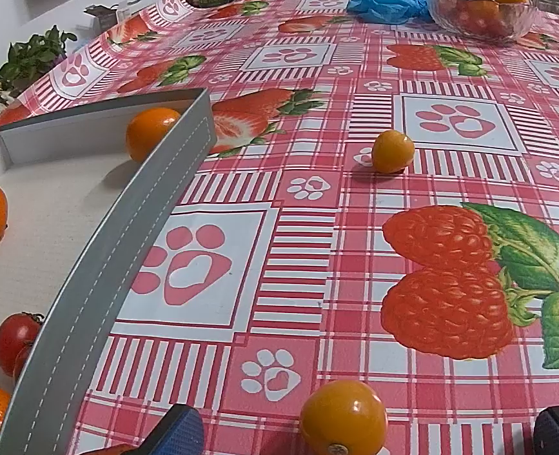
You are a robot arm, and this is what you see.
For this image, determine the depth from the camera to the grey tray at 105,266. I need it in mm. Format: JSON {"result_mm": 143}
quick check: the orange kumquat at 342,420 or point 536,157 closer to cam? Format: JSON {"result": "orange kumquat at 342,420"}
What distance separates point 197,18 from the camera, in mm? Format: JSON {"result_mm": 546}
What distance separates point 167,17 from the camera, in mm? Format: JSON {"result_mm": 540}
